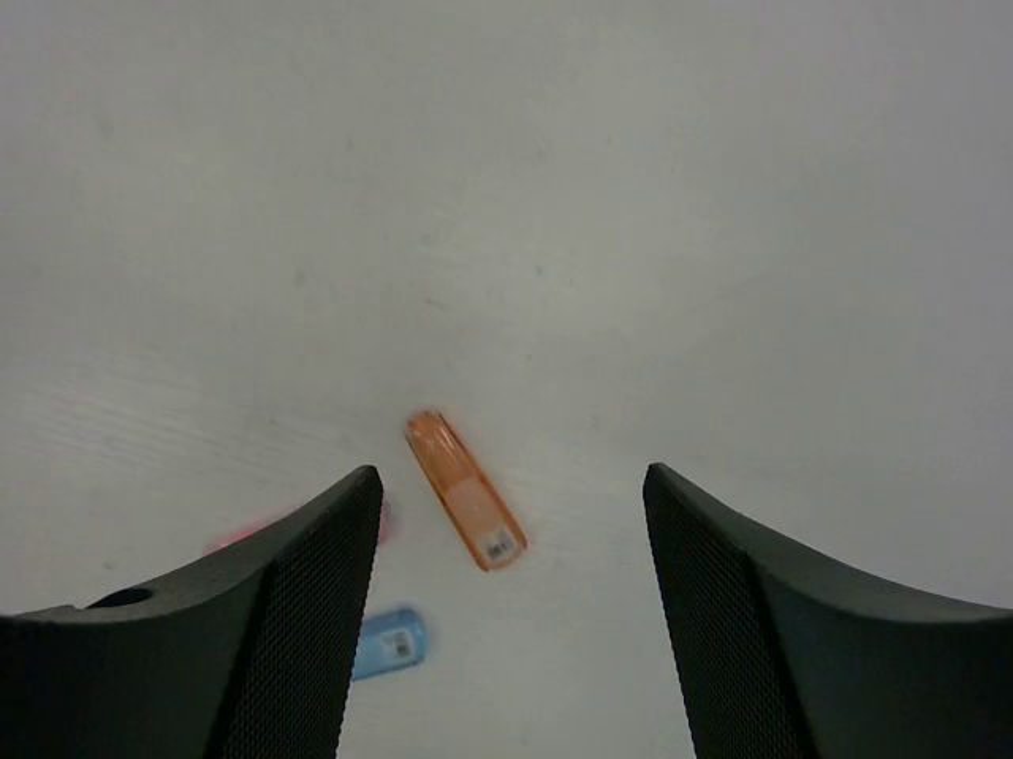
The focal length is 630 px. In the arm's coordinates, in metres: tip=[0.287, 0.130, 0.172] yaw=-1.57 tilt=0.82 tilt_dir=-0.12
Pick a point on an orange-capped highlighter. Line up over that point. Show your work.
Orange-capped highlighter: at (480, 514)
Spot straight below the gripper: (475, 405)
Gap right in the picture ≈ 0.002 m
Gap up in the picture ≈ -0.051 m
Picture right, in the arm's axes = (cos(yaw), sin(yaw)) = (cos(-1.57), sin(-1.57)) = (0.001, -1.000)
Picture up, in the arm's axes = (-sin(yaw), cos(yaw)) = (1.000, 0.001)
Move = gap right × picture right + gap up × picture up = 0.002 × (0.001, -1.000) + (-0.051) × (1.000, 0.001) = (-0.051, -0.002) m
Goal = tip + move = (0.287, 0.130) + (-0.051, -0.002) = (0.236, 0.128) m
Distance to move = √((-0.051)² + (-0.002)²) = 0.051 m
Lined up before the move (within 0.02 m)? 0.051 ≥ 0.02, so no
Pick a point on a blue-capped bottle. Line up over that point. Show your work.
Blue-capped bottle: at (391, 639)
Spot straight below the gripper: (475, 405)
Gap right in the picture ≈ -0.040 m
Gap up in the picture ≈ -0.112 m
Picture right, in the arm's axes = (cos(yaw), sin(yaw)) = (cos(-1.57), sin(-1.57)) = (0.001, -1.000)
Picture up, in the arm's axes = (-sin(yaw), cos(yaw)) = (1.000, 0.001)
Move = gap right × picture right + gap up × picture up = -0.040 × (0.001, -1.000) + (-0.112) × (1.000, 0.001) = (-0.112, 0.040) m
Goal = tip + move = (0.287, 0.130) + (-0.112, 0.040) = (0.175, 0.170) m
Distance to move = √((-0.112)² + 0.040²) = 0.119 m
Lined up before the move (within 0.02 m)? 0.119 ≥ 0.02, so no
